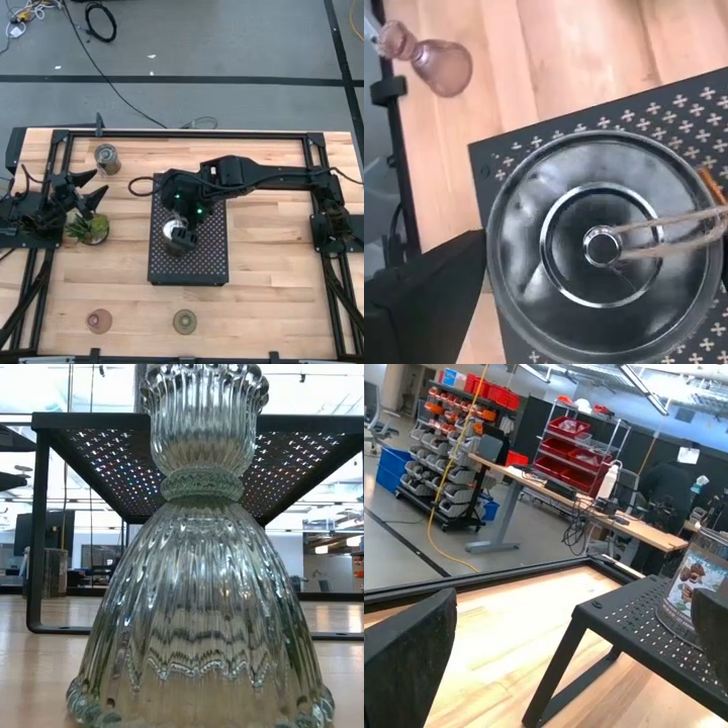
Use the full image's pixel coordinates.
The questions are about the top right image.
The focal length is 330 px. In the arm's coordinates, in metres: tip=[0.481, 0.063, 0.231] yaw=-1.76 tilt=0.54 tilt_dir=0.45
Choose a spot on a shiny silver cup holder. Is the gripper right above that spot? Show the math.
Shiny silver cup holder: at (599, 243)
Where the gripper would land: (603, 239)
Gap right in the image ~ 0.000 m
Gap up in the image ~ 0.000 m
Image right, in the arm's axes = (cos(yaw), sin(yaw)) = (cos(-1.76), sin(-1.76)) = (-0.188, -0.982)
Image up, in the arm's axes = (-sin(yaw), cos(yaw)) = (0.982, -0.188)
Move = gap right * image right + gap up * image up = 0.000 * (-0.188, -0.982) + 0.000 * (0.982, -0.188) = (0.000, 0.000) m
Target = tip + move = (0.481, 0.063) + (0.000, 0.000) = (0.481, 0.063) m
Distance to move = sqrt(0.000**2 + 0.000**2) = 0.000 m
Lined up (within 0.02 m)? 0.000 < 0.02, so yes
